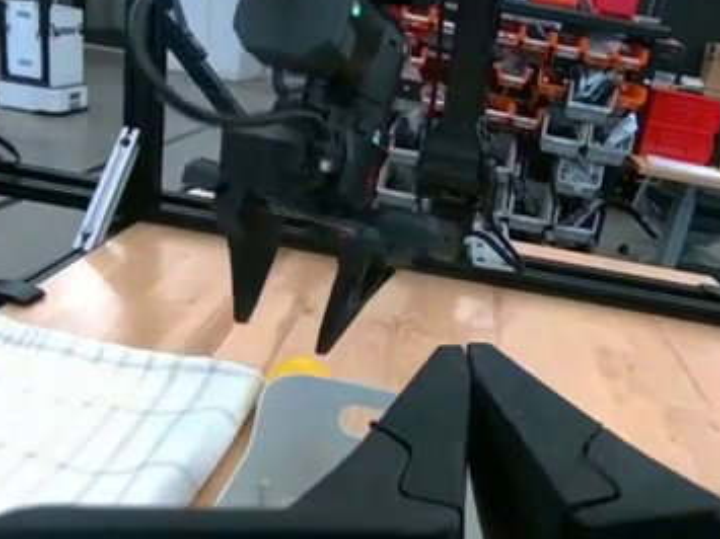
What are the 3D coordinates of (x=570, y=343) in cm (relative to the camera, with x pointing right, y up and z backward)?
(19.9, -7.0, -60.9)

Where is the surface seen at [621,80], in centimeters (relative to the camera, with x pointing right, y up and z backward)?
(80.6, 58.3, -195.7)

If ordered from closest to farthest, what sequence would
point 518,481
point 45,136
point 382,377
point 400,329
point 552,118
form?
1. point 518,481
2. point 382,377
3. point 400,329
4. point 552,118
5. point 45,136

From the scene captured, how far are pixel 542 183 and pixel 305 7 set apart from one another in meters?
1.892

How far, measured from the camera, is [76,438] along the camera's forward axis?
14.84 inches

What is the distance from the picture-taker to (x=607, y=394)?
528mm

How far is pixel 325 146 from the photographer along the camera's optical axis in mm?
343

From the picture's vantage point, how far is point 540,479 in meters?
0.064

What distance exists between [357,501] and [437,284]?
0.643 metres

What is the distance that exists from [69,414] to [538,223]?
186.3cm

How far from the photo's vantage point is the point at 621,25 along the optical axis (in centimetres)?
189.5

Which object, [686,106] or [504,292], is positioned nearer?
[504,292]

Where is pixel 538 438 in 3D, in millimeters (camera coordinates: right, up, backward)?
(19, -18, -69)

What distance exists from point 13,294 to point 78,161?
2755 millimetres

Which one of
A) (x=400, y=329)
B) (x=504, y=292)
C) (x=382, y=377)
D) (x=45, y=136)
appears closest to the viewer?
(x=382, y=377)

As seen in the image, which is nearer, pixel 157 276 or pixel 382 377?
pixel 382 377

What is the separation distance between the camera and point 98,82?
399.7cm

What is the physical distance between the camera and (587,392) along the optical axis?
52.8 cm

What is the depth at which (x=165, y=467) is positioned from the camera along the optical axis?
1.182 feet

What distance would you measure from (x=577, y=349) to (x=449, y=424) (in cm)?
56.4

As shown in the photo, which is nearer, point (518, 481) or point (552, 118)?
point (518, 481)

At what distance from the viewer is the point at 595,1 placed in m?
1.951

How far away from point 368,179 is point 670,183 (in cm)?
215.3
